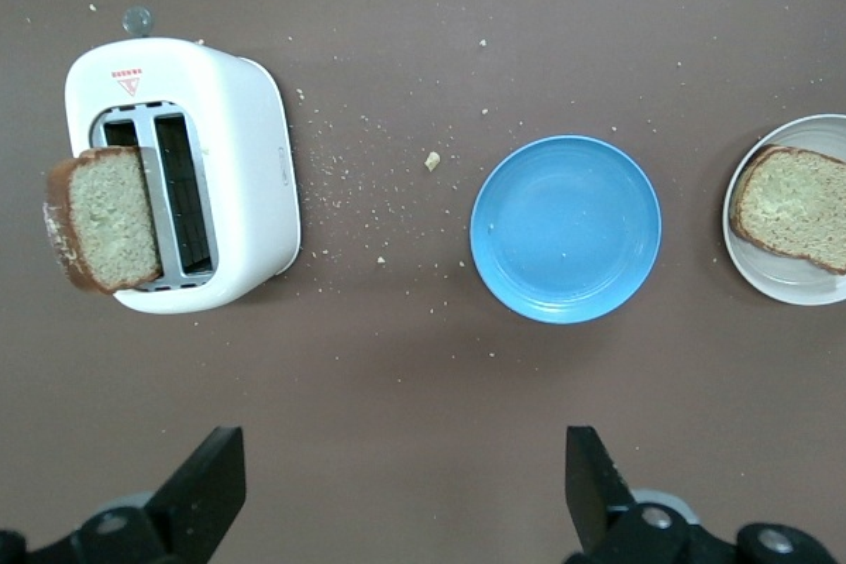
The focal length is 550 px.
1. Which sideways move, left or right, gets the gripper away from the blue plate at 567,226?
Left
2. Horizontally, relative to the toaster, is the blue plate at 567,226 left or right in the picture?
Right
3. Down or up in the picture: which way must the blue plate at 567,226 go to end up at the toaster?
Up
